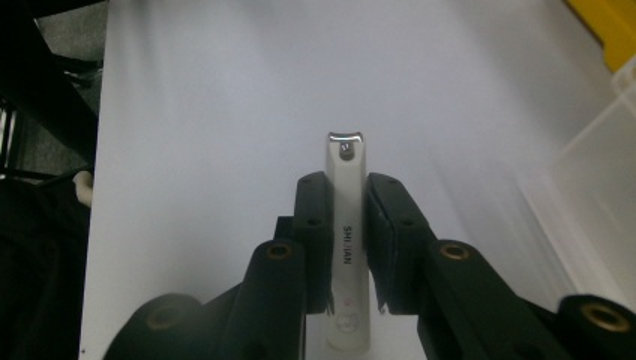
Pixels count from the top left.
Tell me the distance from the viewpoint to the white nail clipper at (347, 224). roughly 9.2 centimetres
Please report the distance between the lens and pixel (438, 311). roughly 6.4 centimetres
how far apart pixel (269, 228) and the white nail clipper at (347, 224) roughly 10.0 centimetres
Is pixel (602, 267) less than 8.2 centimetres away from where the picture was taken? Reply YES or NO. NO
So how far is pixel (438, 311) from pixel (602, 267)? roughly 14.6 centimetres
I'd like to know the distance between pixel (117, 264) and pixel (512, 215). roughly 21.9 centimetres
